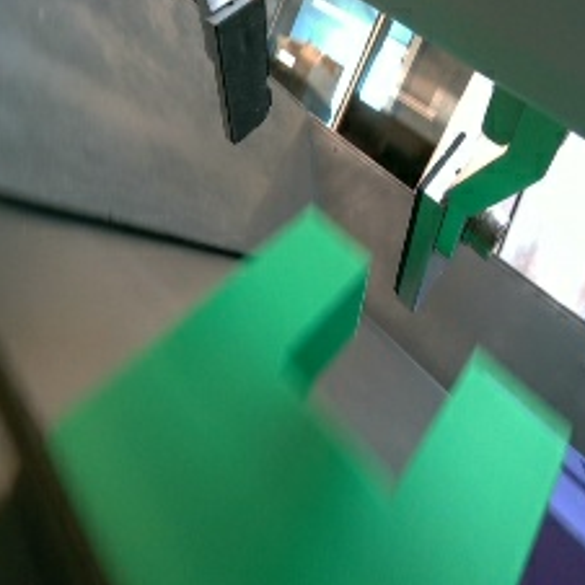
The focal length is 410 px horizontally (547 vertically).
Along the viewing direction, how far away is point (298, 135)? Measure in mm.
597 mm or so.

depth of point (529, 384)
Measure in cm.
48.3 cm or so.

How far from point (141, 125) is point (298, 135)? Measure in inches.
The distance is about 12.2 in.

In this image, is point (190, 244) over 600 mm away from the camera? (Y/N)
N.

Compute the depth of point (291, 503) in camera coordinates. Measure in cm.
About 9.6 cm.

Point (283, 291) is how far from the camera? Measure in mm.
That's 132 mm.

